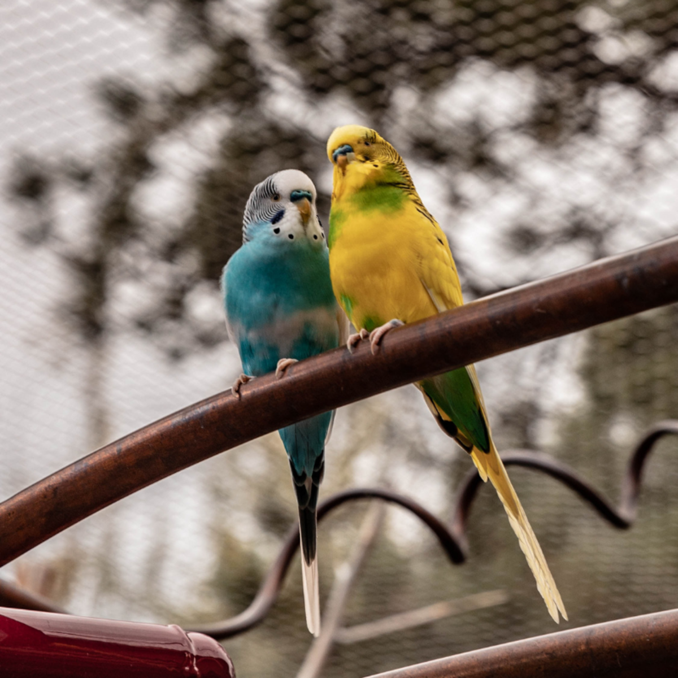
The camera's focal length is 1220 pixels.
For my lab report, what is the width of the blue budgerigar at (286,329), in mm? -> 46
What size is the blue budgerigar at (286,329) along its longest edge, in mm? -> 178
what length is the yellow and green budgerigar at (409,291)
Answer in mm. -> 187
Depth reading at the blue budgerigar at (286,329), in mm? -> 476
